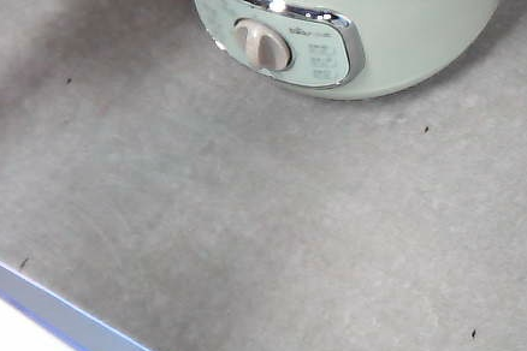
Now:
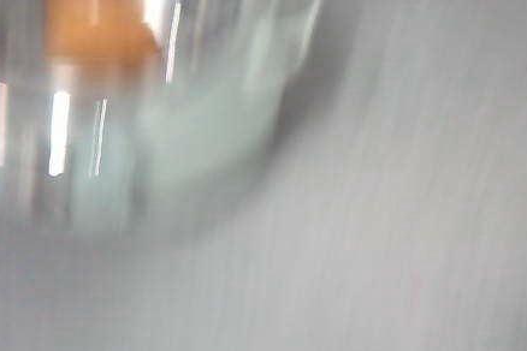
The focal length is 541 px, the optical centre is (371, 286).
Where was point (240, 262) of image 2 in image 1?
[435, 155]
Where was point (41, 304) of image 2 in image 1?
[245, 170]
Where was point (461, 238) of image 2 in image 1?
out of view
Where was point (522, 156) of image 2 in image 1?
out of view
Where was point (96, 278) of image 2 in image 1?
[296, 151]
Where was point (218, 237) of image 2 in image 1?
[416, 124]
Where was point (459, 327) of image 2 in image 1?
out of view
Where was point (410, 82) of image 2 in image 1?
out of view
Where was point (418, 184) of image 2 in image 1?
out of view
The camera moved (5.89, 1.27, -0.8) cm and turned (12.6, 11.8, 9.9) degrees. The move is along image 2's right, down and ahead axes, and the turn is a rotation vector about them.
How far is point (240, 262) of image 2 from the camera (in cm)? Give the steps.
In image 1: (435, 155)
Lens distortion: small
Corrected for the turn = (435, 155) rotated by (-12.6, -11.8, -9.9) degrees = (310, 277)
Disparity in x = 310 - 240 = 70 px
Pixels from centre = 310 - 371 = -61 px
Depth = (focal length * move right - pixels from centre * move ahead) / disparity = (541 * 5.89 - (-61) * (-0.8)) / 70 = (3186.49 - 48.8) / 70 = 3137.69 / 70 = 44.8 cm
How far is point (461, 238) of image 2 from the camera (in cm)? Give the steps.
In image 1: out of view, so can't triangulate
Estimated depth ~ 48.0 cm
